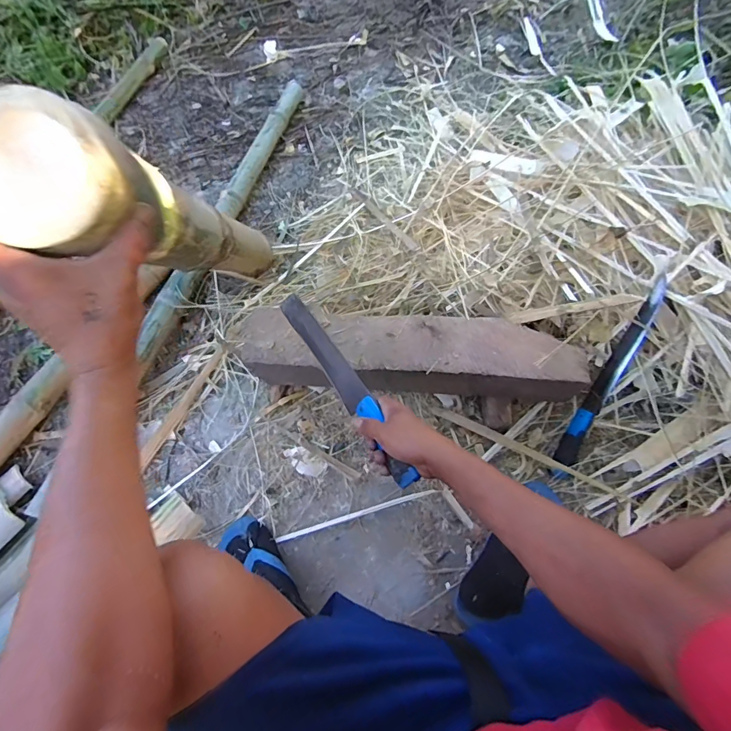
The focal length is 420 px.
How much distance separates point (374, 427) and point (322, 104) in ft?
3.68

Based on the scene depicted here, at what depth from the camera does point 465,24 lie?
1.44 meters

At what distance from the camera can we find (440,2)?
1506mm

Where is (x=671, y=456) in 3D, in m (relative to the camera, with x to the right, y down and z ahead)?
(0.531, 0.158, 0.756)

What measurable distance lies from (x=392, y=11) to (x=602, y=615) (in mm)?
1846

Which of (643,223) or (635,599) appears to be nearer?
(635,599)

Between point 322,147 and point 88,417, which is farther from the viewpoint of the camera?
point 322,147

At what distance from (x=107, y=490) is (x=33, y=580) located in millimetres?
59

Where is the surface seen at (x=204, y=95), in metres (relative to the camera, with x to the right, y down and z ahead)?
(-0.500, -0.841, 1.274)

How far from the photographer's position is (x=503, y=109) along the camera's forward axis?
3.945 feet

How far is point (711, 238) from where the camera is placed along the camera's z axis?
0.79 metres

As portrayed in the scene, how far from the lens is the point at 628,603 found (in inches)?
13.94

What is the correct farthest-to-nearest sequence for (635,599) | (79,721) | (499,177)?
(499,177) → (635,599) → (79,721)

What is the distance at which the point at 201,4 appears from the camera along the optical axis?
1442mm

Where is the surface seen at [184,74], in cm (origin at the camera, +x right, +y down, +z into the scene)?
(-58.4, -93.6, 131.5)

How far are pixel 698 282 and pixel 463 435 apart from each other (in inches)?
19.21

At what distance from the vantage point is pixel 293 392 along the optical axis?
2.775 ft

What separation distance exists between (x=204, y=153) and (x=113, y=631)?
1209mm

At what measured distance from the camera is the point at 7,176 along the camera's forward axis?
26.3 centimetres

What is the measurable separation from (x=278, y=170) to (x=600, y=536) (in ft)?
3.56

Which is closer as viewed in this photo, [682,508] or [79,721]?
[79,721]

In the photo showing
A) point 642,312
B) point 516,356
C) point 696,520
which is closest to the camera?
point 696,520

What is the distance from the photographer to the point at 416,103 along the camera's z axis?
1.24 metres
